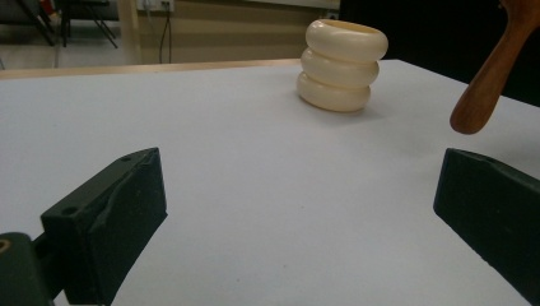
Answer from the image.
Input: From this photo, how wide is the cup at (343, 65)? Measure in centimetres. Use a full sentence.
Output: The estimated width of the cup at (343, 65) is 10.0 cm.
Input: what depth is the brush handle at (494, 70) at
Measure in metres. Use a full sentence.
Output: The camera sees the brush handle at (494, 70) at a depth of 0.238 m.
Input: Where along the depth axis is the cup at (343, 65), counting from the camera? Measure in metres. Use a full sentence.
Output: From where the picture was taken, the cup at (343, 65) is about 0.334 m away.
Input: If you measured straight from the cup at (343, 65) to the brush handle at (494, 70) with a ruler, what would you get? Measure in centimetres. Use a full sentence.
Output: From the cup at (343, 65) to the brush handle at (494, 70) it is 14.7 cm.
